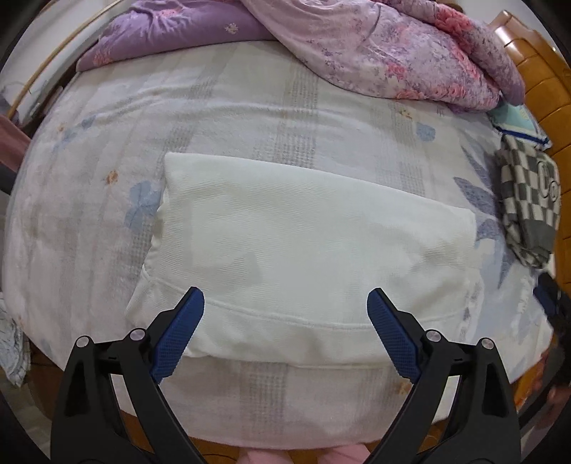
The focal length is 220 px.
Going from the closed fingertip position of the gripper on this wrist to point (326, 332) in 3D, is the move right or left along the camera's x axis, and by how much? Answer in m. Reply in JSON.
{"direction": "right", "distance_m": 0.051}

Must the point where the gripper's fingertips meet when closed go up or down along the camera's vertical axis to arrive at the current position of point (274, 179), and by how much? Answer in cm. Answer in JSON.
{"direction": "up", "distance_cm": 11.0}

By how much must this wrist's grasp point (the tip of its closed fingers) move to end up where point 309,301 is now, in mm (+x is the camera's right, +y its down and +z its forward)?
(29, 50, 126)

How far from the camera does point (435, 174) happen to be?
359mm

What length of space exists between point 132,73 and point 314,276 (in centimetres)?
70.2

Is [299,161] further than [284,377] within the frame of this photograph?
Yes

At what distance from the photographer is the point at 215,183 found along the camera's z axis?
0.304 m

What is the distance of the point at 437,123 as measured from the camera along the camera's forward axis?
401 millimetres

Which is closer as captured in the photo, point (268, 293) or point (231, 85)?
point (268, 293)

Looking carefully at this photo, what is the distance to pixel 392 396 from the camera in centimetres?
24.4

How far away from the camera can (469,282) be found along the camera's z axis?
0.289m

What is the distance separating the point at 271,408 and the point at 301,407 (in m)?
0.043

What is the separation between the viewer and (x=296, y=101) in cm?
37.3

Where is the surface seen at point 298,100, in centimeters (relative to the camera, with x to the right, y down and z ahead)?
(2.6, -25.6, 37.5)

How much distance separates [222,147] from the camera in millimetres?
332

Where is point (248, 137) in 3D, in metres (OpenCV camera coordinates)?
(-0.062, -0.156, 0.339)

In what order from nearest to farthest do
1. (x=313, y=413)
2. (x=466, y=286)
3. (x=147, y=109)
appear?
(x=313, y=413)
(x=466, y=286)
(x=147, y=109)

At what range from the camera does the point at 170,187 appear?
0.289 metres

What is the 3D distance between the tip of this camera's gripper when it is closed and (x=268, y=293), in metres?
0.135

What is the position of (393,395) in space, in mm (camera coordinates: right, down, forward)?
(172, 261, 244)

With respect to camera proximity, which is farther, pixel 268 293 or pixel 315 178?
pixel 315 178

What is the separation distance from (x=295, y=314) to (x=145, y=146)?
38.4 centimetres

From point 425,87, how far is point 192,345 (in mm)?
671

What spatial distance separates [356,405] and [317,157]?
39.3 centimetres

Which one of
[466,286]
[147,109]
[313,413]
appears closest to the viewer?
[313,413]

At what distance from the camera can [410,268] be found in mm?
279

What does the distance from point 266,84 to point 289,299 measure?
41.1 cm
